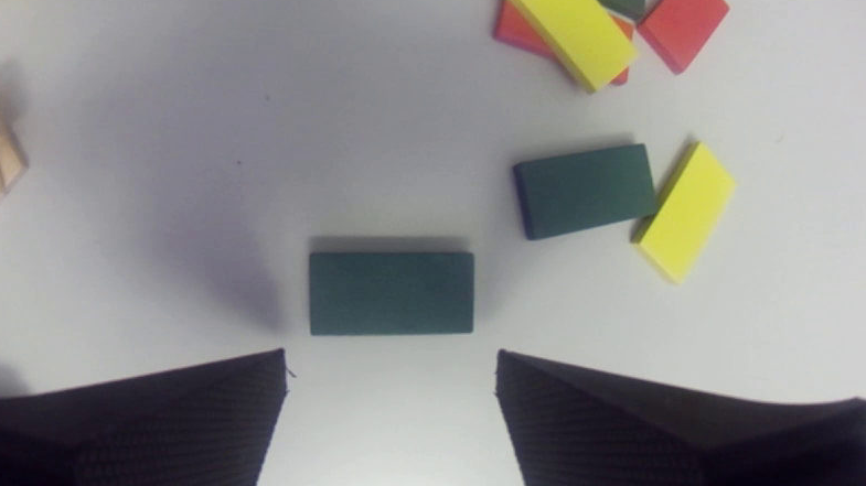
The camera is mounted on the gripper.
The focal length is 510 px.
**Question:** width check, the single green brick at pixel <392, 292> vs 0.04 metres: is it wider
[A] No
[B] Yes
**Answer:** [A] No

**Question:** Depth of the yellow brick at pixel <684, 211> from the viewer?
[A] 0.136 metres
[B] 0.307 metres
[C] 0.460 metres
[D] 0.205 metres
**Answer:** [A] 0.136 metres

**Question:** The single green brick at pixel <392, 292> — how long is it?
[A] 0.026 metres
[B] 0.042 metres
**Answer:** [B] 0.042 metres

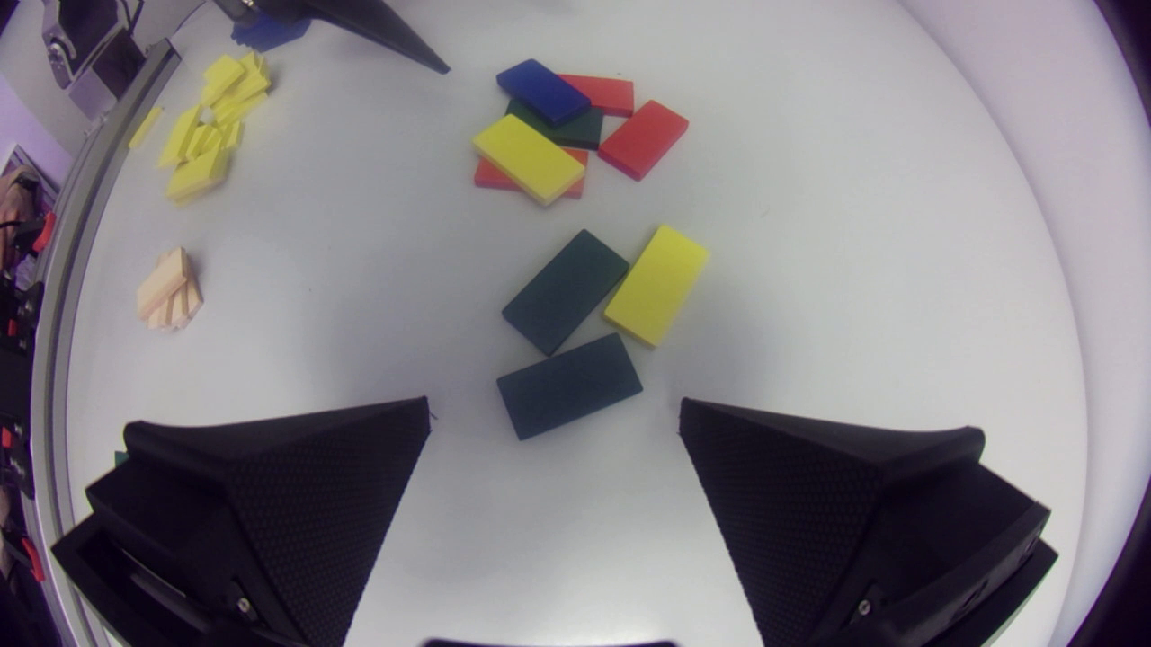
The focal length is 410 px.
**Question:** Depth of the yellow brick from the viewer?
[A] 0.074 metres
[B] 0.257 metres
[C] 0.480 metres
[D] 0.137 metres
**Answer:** [D] 0.137 metres

